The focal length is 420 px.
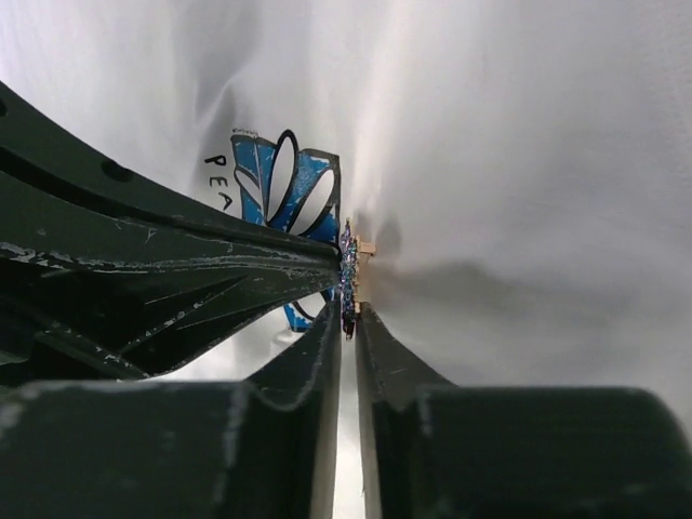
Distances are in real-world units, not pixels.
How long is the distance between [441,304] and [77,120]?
0.956ft

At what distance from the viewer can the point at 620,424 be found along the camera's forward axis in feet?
0.106

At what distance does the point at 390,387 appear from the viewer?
0.075 metres

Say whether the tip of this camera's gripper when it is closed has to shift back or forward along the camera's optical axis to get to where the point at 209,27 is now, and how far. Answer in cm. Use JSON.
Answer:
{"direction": "forward", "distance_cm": 2.8}

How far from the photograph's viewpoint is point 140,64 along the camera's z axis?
0.729ft

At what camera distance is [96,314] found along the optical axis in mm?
130

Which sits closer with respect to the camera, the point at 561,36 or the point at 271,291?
the point at 561,36

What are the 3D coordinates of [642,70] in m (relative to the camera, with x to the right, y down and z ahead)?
(0.061, -0.040, 0.088)

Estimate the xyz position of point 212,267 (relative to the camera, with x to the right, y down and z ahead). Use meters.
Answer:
(-0.044, 0.002, 0.134)

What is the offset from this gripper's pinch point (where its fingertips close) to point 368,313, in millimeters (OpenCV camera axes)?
(6, -2, -22)

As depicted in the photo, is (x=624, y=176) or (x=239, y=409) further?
(x=624, y=176)

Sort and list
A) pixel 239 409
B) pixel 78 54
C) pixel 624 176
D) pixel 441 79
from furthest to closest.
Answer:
1. pixel 78 54
2. pixel 441 79
3. pixel 624 176
4. pixel 239 409

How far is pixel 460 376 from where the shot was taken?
0.135 metres

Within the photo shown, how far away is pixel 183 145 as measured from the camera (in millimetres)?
213

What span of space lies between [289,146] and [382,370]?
0.342ft

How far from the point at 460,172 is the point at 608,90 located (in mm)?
40

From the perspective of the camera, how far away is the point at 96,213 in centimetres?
11.3

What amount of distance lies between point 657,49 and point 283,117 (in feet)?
0.379

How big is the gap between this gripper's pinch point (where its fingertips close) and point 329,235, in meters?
0.029

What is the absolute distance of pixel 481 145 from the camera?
11.4 cm

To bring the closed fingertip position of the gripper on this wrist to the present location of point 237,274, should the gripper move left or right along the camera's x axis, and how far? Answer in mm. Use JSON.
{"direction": "left", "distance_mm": 36}

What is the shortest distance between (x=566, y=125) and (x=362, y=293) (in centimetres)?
8.4

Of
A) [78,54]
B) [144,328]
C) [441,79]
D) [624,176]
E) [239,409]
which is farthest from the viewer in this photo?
[78,54]

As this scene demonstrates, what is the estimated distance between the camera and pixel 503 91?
0.350 ft

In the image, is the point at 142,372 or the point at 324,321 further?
the point at 142,372

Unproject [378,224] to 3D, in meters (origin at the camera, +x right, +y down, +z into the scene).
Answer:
(0.009, -0.013, 0.142)

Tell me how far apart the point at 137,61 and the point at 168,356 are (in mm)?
164
